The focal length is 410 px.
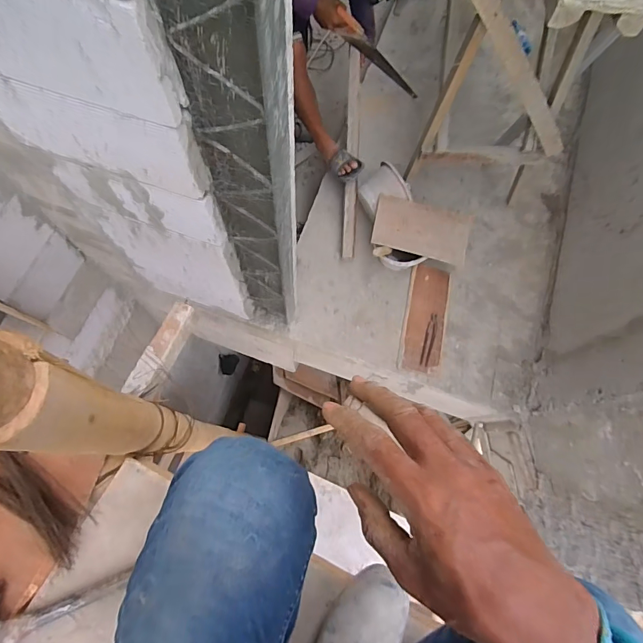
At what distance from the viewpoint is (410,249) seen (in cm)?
154.6

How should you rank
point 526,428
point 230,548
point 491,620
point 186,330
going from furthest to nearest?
point 526,428
point 186,330
point 230,548
point 491,620

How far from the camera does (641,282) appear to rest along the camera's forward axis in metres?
1.140

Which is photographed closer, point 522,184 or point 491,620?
point 491,620

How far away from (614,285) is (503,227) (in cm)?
64.4

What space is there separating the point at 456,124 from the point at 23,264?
1.808m

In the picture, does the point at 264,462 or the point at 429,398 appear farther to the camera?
the point at 429,398

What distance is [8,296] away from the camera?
1.222m

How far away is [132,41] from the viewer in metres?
0.525

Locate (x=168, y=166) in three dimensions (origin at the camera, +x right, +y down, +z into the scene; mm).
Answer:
(-293, -298, 774)

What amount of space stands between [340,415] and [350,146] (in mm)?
1596

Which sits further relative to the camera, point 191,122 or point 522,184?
point 522,184

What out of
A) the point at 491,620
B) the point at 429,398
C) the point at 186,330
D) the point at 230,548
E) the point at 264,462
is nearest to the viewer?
the point at 491,620

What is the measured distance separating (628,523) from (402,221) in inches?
43.81

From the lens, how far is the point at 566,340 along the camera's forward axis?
4.479ft

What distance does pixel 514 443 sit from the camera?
152.9cm

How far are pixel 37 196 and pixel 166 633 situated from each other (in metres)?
1.200

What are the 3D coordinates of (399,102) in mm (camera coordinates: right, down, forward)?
(347, -978, 1809)

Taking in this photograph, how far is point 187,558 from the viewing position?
285 mm

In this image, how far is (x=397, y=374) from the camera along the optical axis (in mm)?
1598

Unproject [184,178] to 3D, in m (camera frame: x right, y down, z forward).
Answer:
(-0.265, -0.278, 0.785)

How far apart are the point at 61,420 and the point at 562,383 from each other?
1.403 meters

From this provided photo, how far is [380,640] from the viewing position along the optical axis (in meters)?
0.565
